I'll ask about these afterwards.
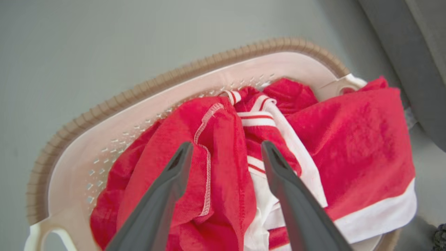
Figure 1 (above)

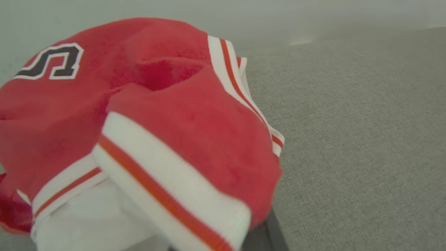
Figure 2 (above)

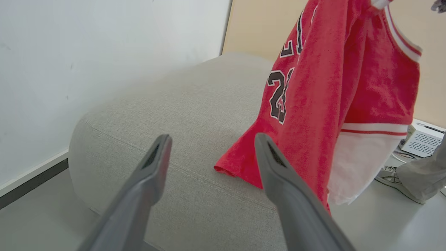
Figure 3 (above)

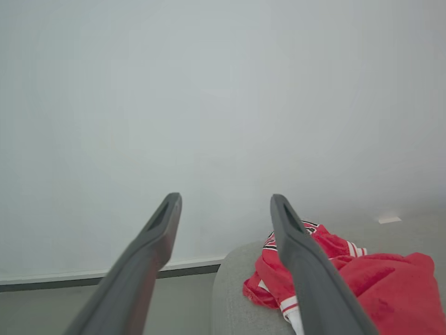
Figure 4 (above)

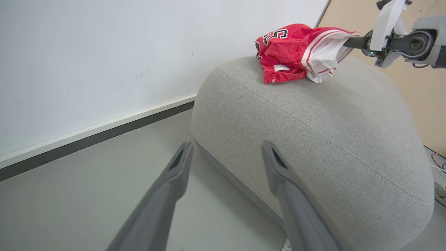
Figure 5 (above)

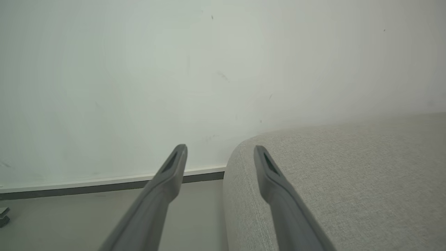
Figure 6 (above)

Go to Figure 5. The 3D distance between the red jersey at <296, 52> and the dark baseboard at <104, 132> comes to 589 mm.
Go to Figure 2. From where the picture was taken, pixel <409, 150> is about 198 mm away.
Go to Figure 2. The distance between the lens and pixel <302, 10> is 503 mm.
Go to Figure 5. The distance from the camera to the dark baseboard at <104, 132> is 535 mm.
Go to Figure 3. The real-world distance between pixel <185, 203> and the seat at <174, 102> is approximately 247 mm.
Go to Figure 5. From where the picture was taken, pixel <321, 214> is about 60 mm away.
